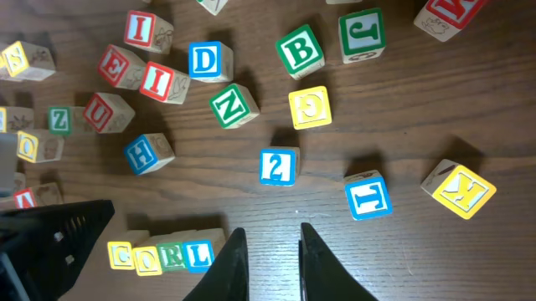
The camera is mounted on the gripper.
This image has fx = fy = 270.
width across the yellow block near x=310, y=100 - 2.9 cm
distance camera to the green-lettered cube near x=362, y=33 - 20.0 cm
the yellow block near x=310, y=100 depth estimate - 21.3 cm
